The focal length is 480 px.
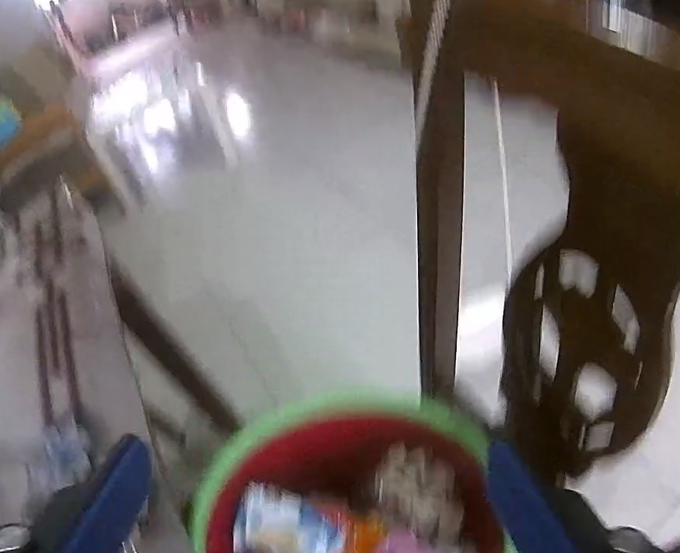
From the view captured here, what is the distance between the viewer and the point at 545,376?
1.183 feet

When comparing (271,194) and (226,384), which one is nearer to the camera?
(226,384)

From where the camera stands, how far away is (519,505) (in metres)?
0.089

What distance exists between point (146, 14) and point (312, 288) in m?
4.509

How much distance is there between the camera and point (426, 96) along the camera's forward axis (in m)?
0.344

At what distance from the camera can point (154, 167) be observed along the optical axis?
2.237 metres

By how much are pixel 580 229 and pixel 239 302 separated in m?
1.238

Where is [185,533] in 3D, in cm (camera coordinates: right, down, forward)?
(-10.3, 17.2, 27.5)

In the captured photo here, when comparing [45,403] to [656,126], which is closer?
[656,126]

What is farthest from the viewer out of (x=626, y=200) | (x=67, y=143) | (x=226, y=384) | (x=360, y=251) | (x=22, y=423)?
(x=67, y=143)

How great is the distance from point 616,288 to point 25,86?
3409 mm

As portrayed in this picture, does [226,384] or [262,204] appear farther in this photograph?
[262,204]

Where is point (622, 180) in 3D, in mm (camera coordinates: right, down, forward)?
(163, -58, 238)

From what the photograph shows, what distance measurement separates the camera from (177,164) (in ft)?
7.148

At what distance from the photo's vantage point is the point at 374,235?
1.502m

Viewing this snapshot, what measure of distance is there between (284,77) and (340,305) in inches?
73.20

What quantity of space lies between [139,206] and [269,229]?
75.8 centimetres

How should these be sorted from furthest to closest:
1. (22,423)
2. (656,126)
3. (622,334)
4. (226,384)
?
(226,384) > (22,423) > (622,334) > (656,126)

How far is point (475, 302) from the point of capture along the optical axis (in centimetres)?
123.9

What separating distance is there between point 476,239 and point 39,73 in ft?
9.692

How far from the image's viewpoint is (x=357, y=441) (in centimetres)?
40.2

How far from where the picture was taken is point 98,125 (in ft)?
5.679

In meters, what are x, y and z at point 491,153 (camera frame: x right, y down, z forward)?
(0.566, -0.467, 1.689)
